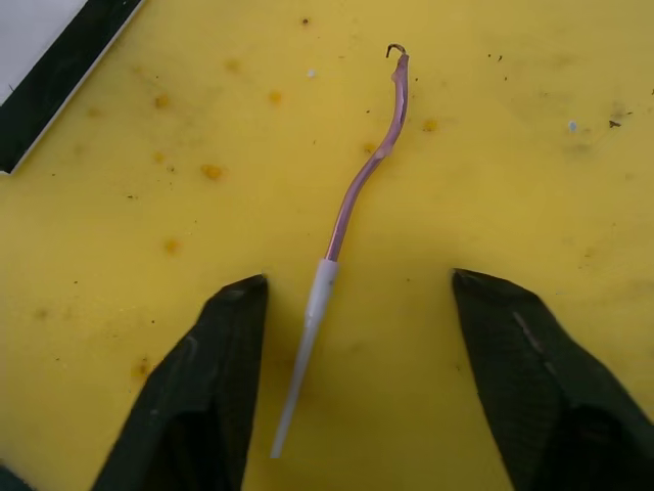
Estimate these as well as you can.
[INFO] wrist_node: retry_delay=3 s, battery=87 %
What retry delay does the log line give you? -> The retry delay is 3 s.
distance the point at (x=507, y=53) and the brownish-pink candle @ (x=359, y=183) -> Approximately 6.3 cm.
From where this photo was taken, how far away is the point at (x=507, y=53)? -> Roughly 12.2 cm from the viewpoint.
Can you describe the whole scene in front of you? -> A thin, bent, candle-like stick with a dark curled end and a tapered holder at the other end lies on a stained, speckled surface. My two dark gripper fingers reach in from the bottom on either side of it. Part of a flat object with a dark border shows in the top left corner.
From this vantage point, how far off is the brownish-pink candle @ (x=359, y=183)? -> It's roughly 10.8 cm from the lens.
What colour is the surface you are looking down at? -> Yellow
